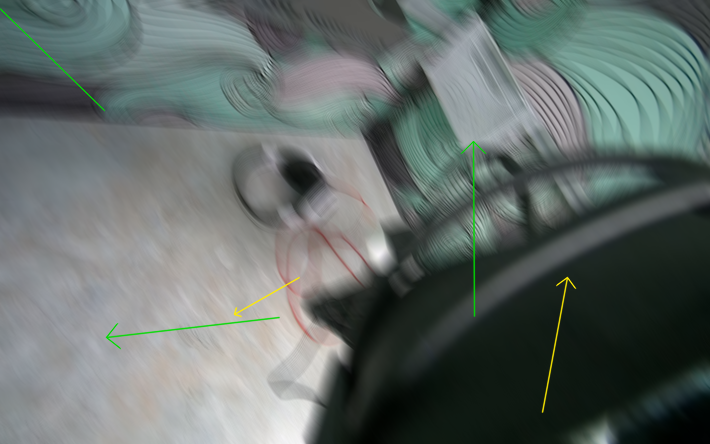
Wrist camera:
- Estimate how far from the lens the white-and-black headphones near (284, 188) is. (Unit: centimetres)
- About 63.1 centimetres
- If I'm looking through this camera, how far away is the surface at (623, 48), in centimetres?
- About 47.5 centimetres
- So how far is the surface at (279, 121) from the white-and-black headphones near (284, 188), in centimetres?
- About 20.6 centimetres
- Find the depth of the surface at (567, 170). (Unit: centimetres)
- About 6.1 centimetres
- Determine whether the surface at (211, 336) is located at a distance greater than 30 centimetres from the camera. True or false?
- True
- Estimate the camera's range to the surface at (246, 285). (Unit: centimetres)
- About 49.5 centimetres
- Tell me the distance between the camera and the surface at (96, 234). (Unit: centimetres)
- About 40.3 centimetres
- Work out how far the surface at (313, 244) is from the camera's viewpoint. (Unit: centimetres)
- About 61.2 centimetres
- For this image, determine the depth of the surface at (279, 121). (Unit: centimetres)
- About 70.7 centimetres
